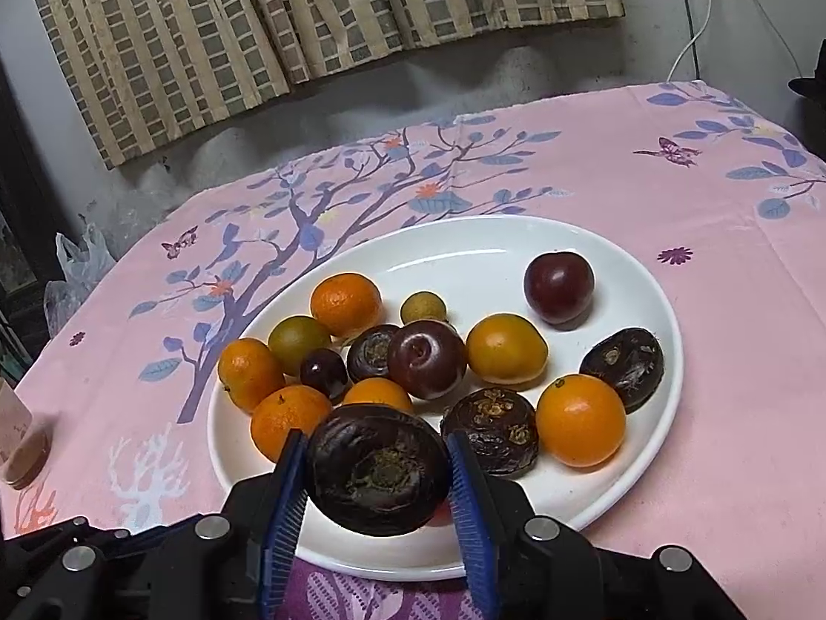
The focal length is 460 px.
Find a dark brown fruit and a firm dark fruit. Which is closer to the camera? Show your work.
Dark brown fruit: pixel (497, 419), depth ≈ 18.6 cm
Firm dark fruit: pixel (377, 466), depth ≈ 9.7 cm
Depths: 9.7 < 18.6
Closer: firm dark fruit
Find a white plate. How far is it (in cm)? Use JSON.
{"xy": [472, 262], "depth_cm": 31.3}
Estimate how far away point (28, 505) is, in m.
0.279
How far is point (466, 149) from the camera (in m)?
0.507
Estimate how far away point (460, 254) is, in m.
0.321
